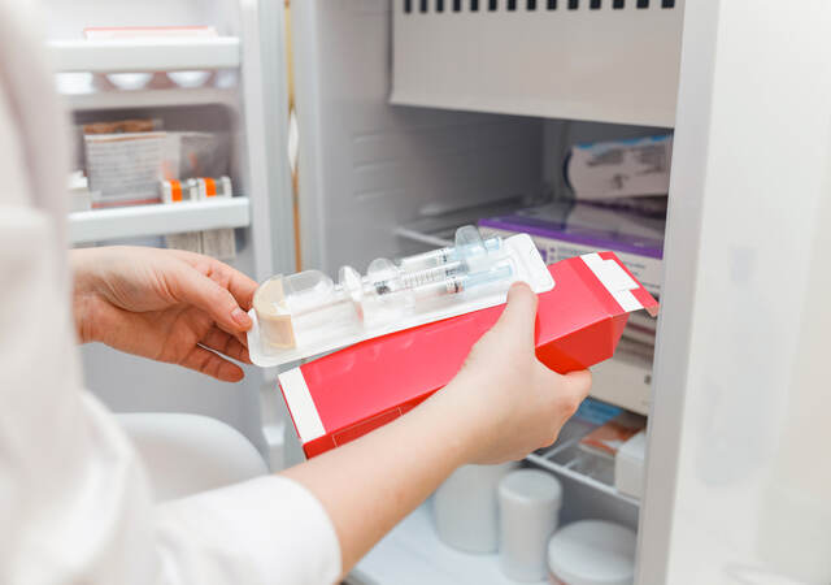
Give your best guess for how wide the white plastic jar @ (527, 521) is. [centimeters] 4.8 cm
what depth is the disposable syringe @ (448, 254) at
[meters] 0.723 m
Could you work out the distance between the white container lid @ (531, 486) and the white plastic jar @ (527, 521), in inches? 1.3 in
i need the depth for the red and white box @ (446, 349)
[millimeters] 672 mm
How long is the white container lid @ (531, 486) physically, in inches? 2.1 in
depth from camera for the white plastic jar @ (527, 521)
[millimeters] 1011 mm
